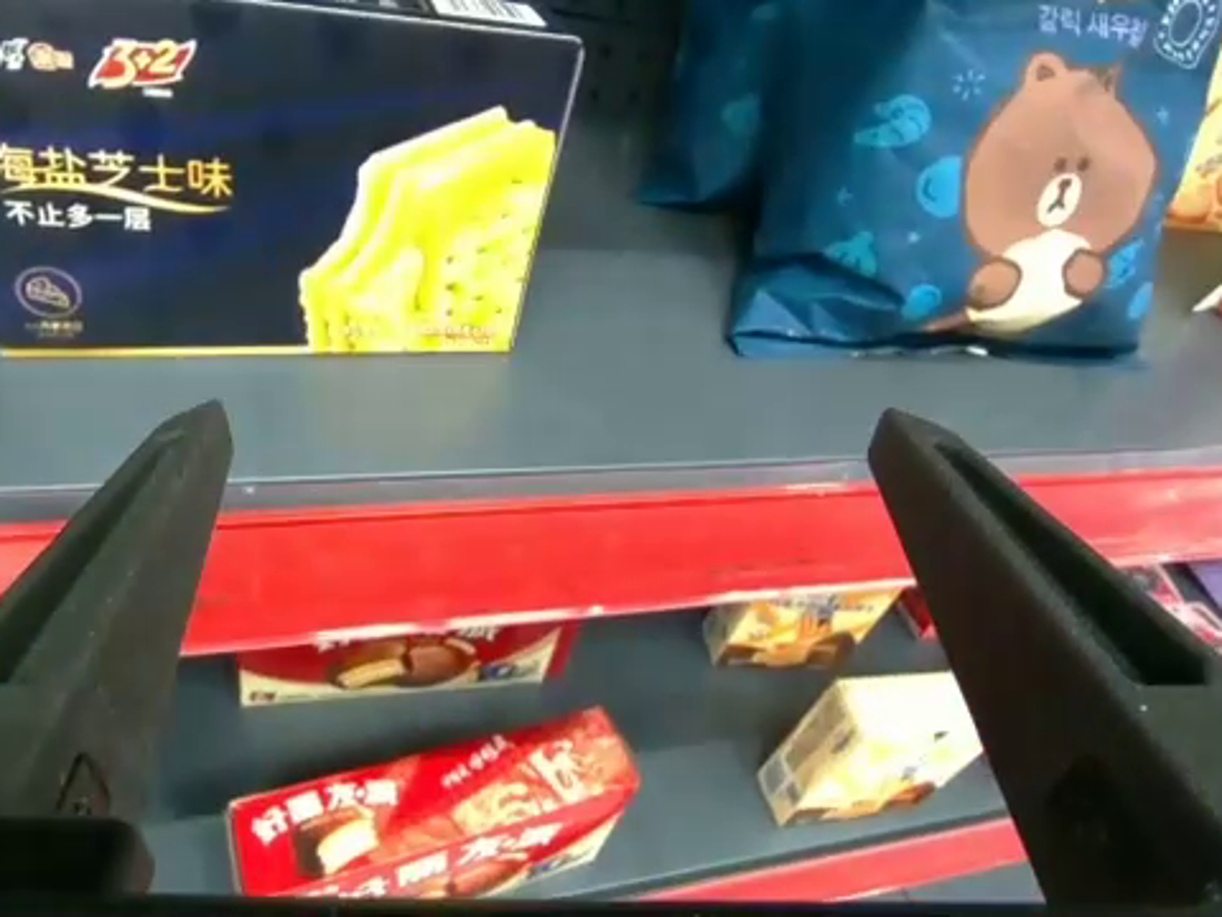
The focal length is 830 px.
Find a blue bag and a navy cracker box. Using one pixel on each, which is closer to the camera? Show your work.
Blue bag: at (991, 115), depth ~ 29.8 cm
Navy cracker box: at (250, 169), depth ~ 23.1 cm
Comparison: 23.1 < 29.8
Closer to the camera: navy cracker box
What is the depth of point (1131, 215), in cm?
32.9
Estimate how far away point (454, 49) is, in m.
0.22
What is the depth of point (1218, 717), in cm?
7.0
